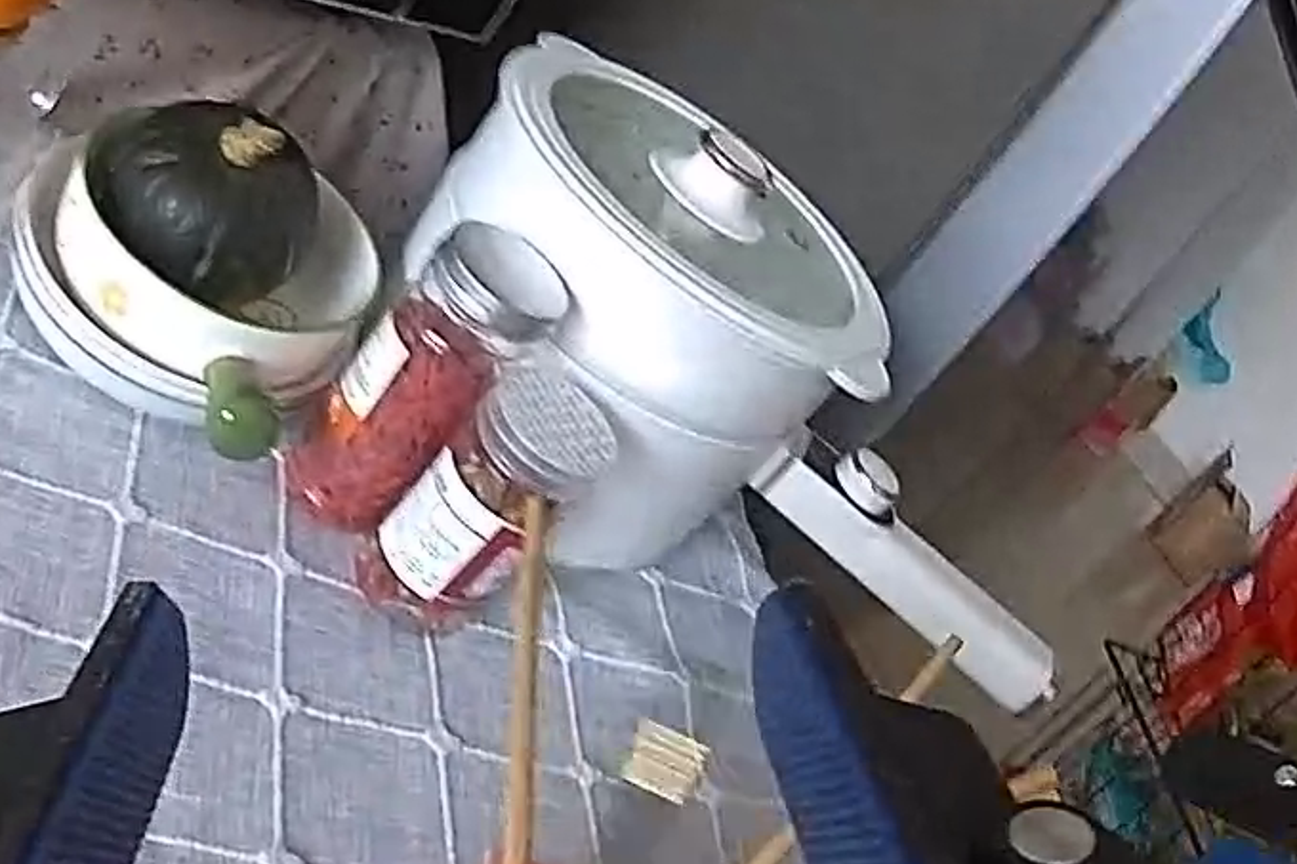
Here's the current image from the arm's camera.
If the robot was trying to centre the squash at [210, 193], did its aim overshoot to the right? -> Yes.
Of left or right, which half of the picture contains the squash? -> Left.
